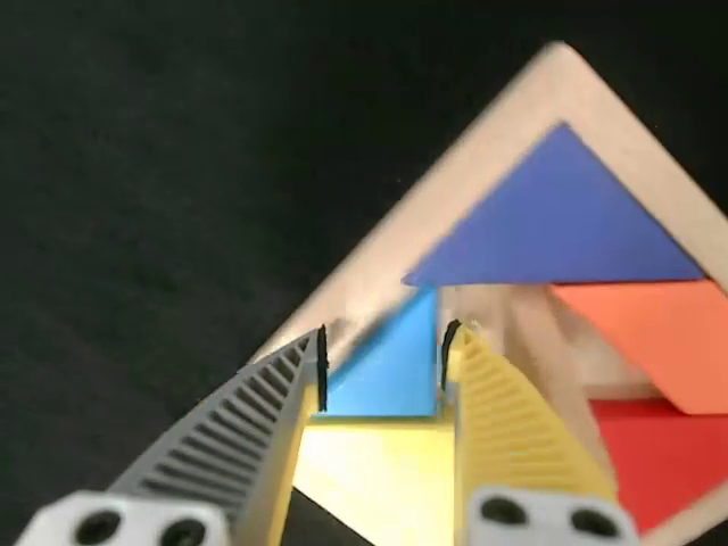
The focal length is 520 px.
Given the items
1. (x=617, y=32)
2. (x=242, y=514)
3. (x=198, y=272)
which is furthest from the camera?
(x=198, y=272)

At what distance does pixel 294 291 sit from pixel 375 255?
2.4 cm

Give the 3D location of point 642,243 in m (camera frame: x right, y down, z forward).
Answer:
(0.063, -0.005, 0.112)

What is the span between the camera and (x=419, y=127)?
0.369ft

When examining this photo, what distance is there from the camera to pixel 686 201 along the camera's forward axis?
10.8cm

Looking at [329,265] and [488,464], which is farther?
[329,265]

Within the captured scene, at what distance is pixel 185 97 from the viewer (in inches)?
4.39

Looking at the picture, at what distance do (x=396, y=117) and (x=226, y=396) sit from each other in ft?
0.222

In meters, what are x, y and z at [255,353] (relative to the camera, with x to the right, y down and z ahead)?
(-0.025, 0.022, 0.133)

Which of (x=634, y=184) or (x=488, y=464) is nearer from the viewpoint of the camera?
(x=488, y=464)

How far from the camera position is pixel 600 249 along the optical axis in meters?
0.113

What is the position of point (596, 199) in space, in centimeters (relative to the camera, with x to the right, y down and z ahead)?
(5.1, -1.4, 10.9)

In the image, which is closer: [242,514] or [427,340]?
[242,514]

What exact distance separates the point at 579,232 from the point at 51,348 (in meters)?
0.131

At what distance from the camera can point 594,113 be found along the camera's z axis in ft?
0.339

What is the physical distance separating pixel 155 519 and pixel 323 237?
0.227ft

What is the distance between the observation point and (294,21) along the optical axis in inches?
4.14

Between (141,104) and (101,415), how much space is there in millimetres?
84

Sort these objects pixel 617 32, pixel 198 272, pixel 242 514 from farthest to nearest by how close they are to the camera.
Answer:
pixel 198 272, pixel 617 32, pixel 242 514

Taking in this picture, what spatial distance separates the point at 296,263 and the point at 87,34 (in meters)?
0.065

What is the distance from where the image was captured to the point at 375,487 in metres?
0.135

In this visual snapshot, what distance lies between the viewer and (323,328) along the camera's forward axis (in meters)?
0.124

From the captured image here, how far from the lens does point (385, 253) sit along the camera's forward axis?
0.117 meters
